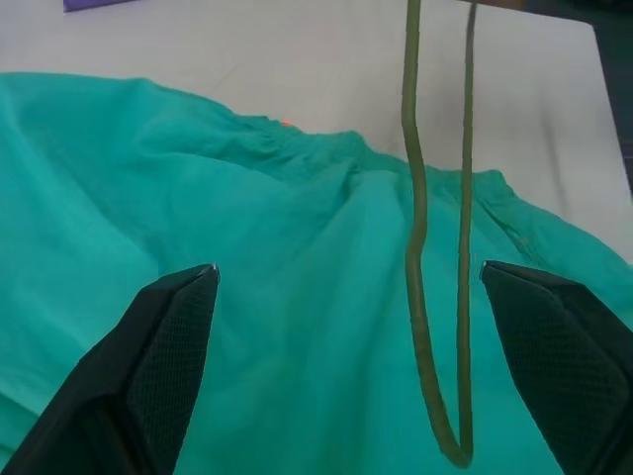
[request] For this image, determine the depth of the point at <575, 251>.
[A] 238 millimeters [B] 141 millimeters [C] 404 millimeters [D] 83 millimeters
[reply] [A]
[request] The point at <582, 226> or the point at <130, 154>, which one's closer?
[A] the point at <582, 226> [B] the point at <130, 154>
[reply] [B]
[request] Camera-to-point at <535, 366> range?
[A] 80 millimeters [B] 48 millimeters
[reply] [A]
